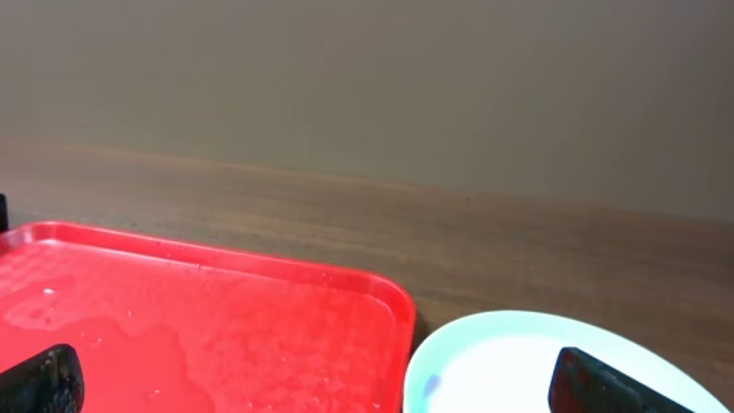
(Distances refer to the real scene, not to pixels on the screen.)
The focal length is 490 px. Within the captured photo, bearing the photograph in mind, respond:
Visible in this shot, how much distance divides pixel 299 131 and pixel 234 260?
25.5cm

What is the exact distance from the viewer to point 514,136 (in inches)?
23.28

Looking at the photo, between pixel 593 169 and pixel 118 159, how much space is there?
61.7cm

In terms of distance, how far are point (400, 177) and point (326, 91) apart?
0.14 metres

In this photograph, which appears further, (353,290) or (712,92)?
(712,92)

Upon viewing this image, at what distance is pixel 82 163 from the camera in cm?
63.6

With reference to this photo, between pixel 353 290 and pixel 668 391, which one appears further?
pixel 353 290

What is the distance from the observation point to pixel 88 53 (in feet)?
2.10

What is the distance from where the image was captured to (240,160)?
0.68 metres

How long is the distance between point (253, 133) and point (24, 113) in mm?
390

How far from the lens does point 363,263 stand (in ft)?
1.52

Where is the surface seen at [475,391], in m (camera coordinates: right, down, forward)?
(0.069, 0.118, 0.327)

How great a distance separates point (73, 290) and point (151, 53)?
1.196 ft

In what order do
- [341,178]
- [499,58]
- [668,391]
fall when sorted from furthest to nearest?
[341,178] > [499,58] > [668,391]

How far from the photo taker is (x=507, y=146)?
598 mm

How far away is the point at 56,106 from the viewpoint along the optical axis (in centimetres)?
69.2

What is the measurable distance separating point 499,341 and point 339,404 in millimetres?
120

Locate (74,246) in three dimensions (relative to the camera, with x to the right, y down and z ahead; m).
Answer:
(-0.285, 0.039, 0.449)

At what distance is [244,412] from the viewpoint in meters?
0.30

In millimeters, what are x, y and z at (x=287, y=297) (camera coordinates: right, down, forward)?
(-67, 75, 403)

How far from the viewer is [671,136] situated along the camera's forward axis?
22.09 inches

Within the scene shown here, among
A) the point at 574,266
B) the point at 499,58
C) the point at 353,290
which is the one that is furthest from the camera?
the point at 499,58

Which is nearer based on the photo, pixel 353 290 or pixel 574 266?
pixel 353 290
